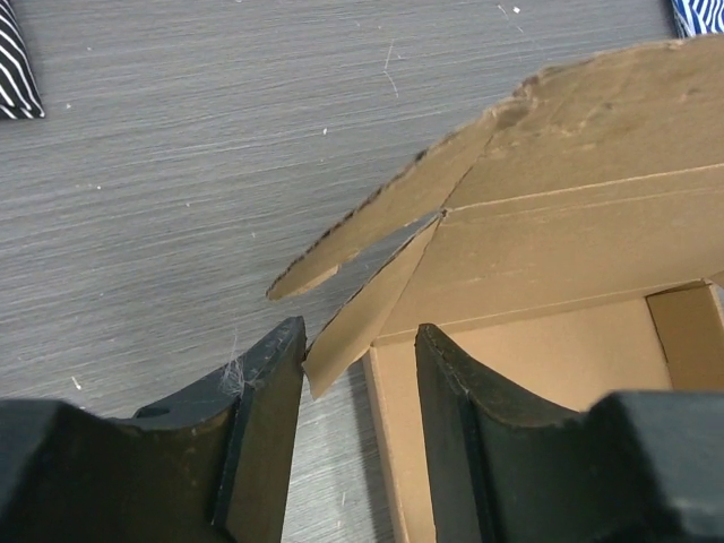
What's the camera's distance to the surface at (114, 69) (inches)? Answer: 14.1
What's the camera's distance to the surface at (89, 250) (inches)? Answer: 12.7
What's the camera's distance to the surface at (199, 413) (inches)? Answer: 2.8
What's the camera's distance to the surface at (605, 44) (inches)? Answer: 19.0
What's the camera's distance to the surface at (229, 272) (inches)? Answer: 13.4
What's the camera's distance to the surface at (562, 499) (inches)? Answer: 1.8
